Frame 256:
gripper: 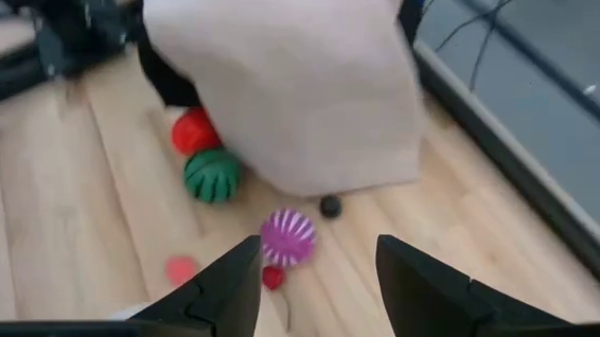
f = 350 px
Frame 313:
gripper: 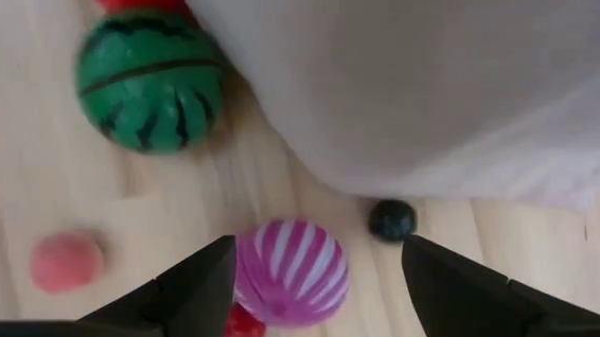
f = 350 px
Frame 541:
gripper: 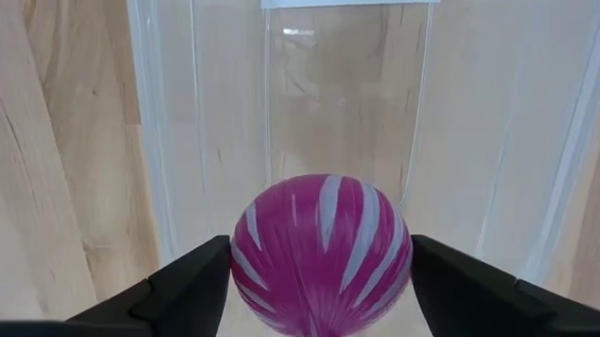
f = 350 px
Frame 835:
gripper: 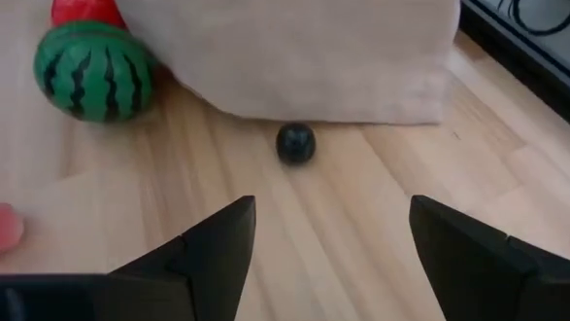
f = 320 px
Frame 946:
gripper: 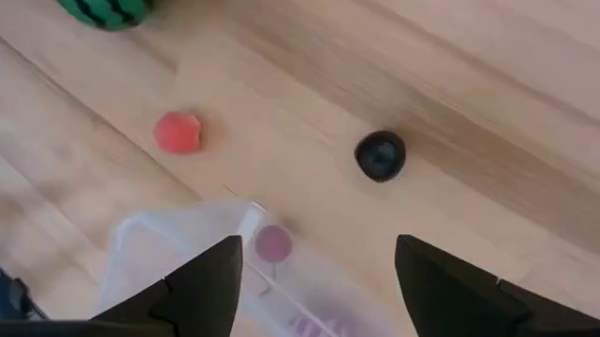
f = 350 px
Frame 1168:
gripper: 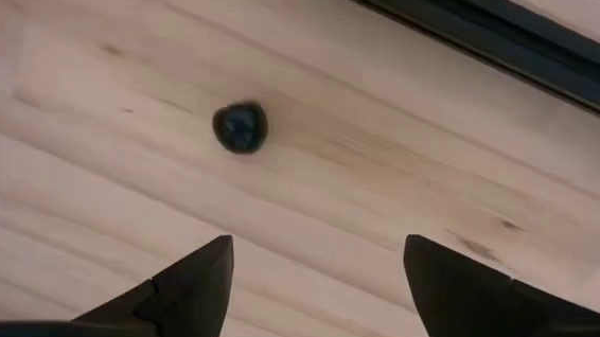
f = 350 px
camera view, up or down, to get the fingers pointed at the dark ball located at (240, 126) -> Up.
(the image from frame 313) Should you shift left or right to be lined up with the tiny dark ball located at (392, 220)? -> Right.
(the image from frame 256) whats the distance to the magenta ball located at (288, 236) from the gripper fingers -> 21.8 cm.
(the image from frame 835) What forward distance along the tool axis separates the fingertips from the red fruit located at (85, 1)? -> 13.0 cm.
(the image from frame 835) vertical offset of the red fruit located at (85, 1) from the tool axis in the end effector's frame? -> Up 7.7 cm.
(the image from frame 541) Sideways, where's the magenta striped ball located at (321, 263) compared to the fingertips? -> Left 0.4 cm.
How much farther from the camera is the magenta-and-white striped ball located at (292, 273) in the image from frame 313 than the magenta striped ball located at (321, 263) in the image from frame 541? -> 5.8 cm.
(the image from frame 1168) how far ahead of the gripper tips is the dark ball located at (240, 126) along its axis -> 7.1 cm.
